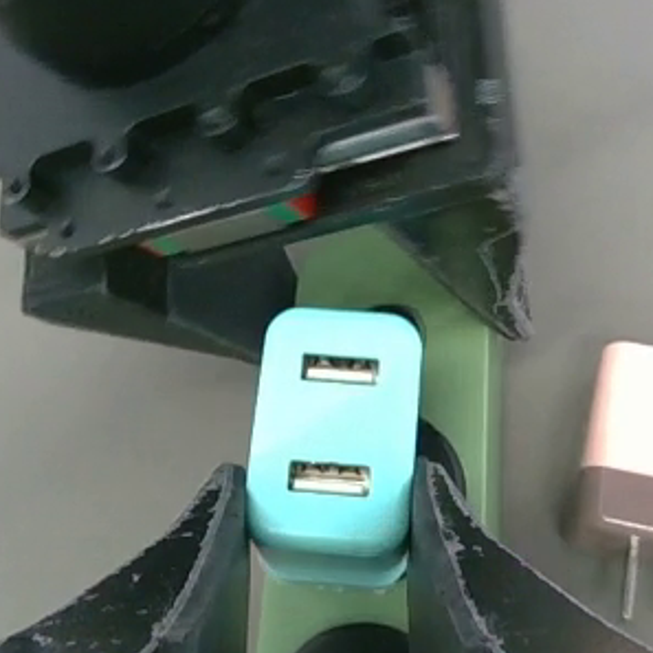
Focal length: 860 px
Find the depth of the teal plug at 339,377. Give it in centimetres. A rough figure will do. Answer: about 14 centimetres
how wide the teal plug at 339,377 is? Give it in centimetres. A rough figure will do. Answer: about 3 centimetres
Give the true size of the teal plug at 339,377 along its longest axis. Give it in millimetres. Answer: about 45 millimetres
